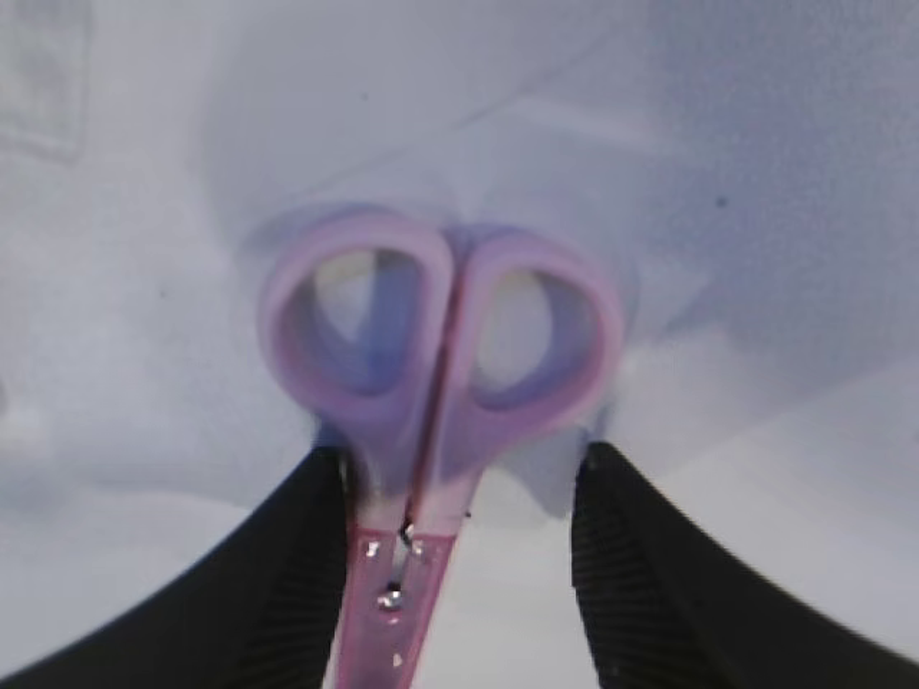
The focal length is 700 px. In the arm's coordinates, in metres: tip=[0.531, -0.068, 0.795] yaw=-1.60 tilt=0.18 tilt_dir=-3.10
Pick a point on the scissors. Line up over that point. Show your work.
Scissors: pixel (438, 361)
Going straight down, the gripper lands at: (455, 464)
Error right in the picture ≈ -0.003 m
Error up in the picture ≈ 0.025 m
Picture right, in the arm's axes = (cos(yaw), sin(yaw)) = (cos(-1.60), sin(-1.60)) = (-0.029, -1.000)
Picture up, in the arm's axes = (-sin(yaw), cos(yaw)) = (1.000, -0.029)
Move = error right · picture right + error up · picture up = -0.003 · (-0.029, -1.000) + 0.025 · (1.000, -0.029) = (0.025, 0.002) m
Goal = tip + move = (0.531, -0.068) + (0.025, 0.002) = (0.556, -0.066) m
Distance to move = √(0.025² + 0.002²) = 0.025 m
Lined up to begin with (within 0.02 m)? 0.025 ≥ 0.02, so no
